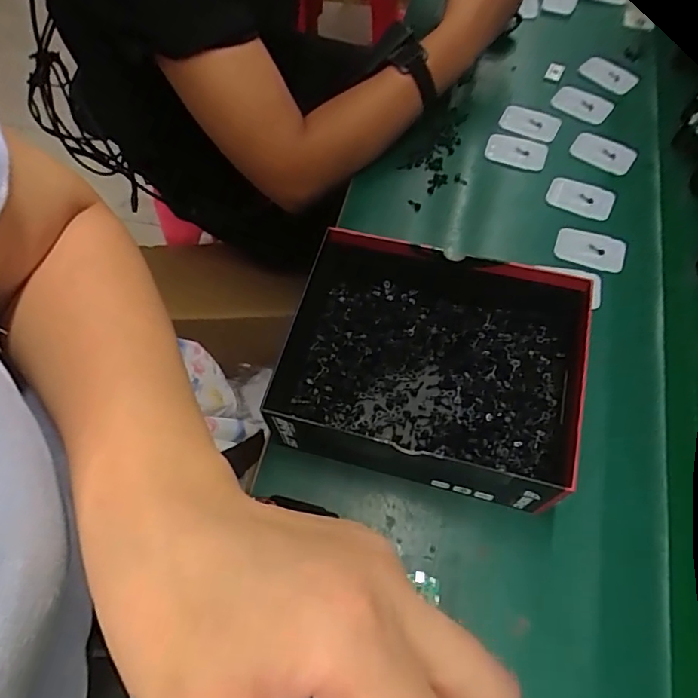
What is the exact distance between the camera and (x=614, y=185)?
62.3 centimetres

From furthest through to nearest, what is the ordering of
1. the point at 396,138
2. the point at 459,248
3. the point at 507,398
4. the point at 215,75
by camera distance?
the point at 396,138
the point at 459,248
the point at 215,75
the point at 507,398

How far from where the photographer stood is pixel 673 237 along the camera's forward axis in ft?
2.144

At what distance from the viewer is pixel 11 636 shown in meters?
0.137

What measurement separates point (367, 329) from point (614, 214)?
1.050 ft

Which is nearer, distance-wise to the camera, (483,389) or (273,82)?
(483,389)

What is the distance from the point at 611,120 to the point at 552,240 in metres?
0.229

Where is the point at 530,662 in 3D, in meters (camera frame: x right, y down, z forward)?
(0.138, 0.239, 0.405)

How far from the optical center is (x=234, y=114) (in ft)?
1.855

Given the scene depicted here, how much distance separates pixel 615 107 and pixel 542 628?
0.621 metres

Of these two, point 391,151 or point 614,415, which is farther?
point 391,151

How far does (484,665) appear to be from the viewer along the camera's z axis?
14.2cm

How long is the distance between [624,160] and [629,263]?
6.34 inches

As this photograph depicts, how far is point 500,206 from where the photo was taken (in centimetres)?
61.2

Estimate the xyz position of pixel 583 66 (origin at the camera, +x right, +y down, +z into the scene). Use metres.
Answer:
(0.320, -0.385, 0.724)

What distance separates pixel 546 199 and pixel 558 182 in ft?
0.106

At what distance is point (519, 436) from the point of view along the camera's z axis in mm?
460

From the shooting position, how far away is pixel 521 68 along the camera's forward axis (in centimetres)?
74.7

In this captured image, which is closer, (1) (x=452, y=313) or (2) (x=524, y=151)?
(1) (x=452, y=313)

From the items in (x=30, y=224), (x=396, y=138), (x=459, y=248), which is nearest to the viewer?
(x=30, y=224)

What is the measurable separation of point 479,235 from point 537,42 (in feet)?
1.273

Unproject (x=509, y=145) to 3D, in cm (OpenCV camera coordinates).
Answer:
(19.8, -25.1, 65.3)

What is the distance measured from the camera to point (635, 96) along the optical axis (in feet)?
2.248
